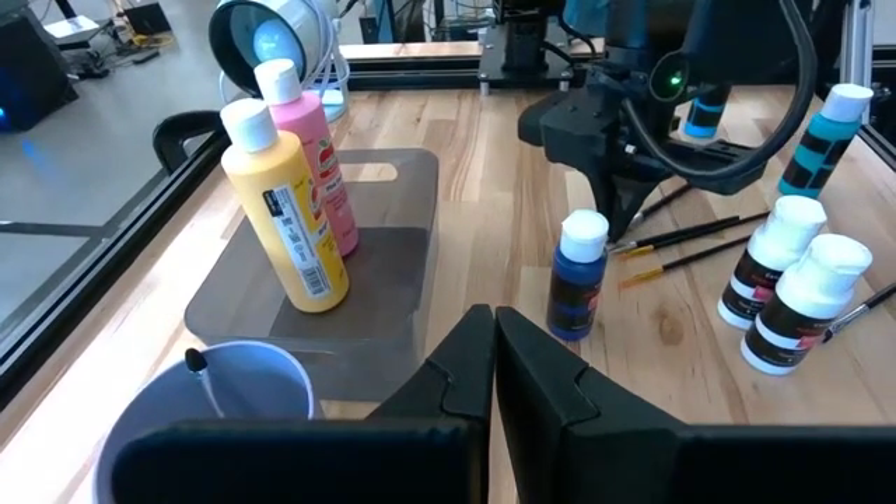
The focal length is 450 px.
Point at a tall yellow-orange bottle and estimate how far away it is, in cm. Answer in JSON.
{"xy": [262, 161], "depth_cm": 27.1}
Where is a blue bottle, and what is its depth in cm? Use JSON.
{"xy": [580, 254], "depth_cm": 27.4}
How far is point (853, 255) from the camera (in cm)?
23.8
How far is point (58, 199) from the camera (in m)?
2.22
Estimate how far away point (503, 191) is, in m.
0.47
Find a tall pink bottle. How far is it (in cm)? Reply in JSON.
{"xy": [297, 107], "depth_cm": 31.7}
